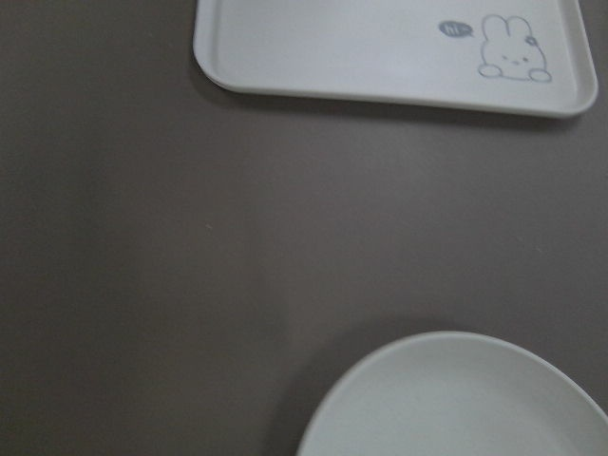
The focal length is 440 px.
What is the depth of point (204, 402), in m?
0.250
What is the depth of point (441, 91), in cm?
32.8
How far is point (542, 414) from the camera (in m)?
0.253
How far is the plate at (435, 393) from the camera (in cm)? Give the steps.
True size: about 14.1 cm
Opposite edges: (329, 394), (585, 394)
Apparent size = 585 - 329 = 256 px
Depth = focal length * true size / apparent size = 440 * 14.1 / 256 = 24.2 cm
